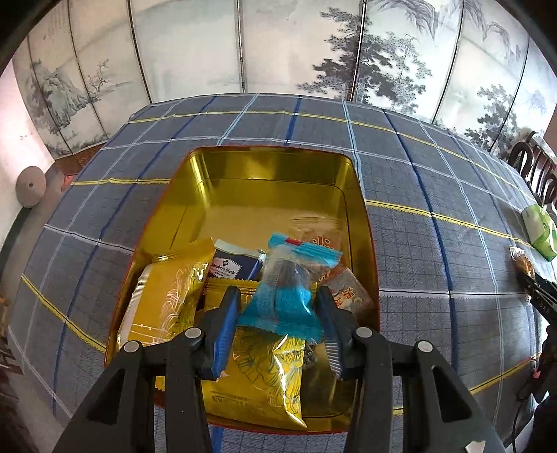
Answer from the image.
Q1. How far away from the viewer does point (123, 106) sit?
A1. ~79 cm

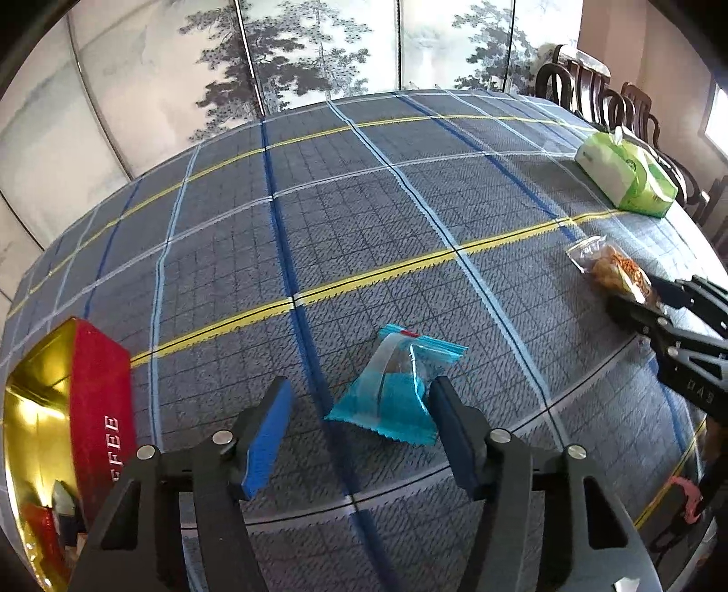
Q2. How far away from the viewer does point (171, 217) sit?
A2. ~21 cm

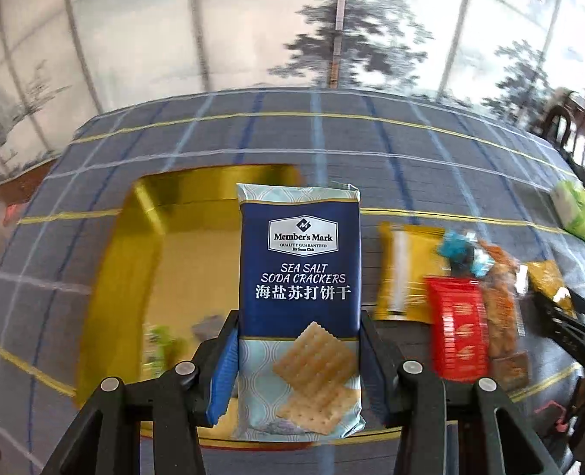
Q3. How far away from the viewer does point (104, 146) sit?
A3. ~38 cm

